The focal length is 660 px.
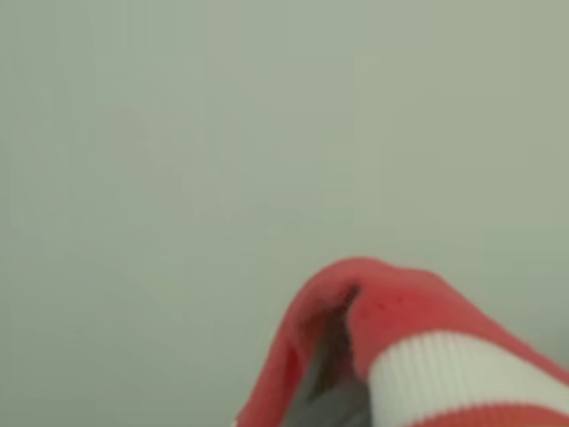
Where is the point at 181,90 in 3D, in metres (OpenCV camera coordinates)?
(-0.085, -0.101, 0.599)

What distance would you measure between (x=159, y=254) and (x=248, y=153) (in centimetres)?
12.6

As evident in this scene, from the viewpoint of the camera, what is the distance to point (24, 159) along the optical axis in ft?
1.939

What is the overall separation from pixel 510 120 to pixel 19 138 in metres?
0.448

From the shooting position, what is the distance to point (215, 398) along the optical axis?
70.0 cm

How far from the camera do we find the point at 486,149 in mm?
672

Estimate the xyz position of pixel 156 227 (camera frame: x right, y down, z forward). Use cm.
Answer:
(-11.6, 1.4, 63.2)

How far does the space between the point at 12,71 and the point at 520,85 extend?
449 mm

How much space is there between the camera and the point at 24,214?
605mm

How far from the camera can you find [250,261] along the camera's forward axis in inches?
26.05

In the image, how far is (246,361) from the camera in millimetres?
694

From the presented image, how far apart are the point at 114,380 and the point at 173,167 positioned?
22.6 cm

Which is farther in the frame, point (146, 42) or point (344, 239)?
point (344, 239)

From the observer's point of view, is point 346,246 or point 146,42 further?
point 346,246

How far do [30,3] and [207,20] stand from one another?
132 millimetres

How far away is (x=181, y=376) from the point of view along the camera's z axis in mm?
686

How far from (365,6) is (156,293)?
1.056ft

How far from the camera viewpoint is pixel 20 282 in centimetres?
62.2

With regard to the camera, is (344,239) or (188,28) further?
(344,239)

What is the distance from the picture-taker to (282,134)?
0.628 meters

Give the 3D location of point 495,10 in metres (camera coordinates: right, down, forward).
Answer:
(0.194, -0.184, 0.629)
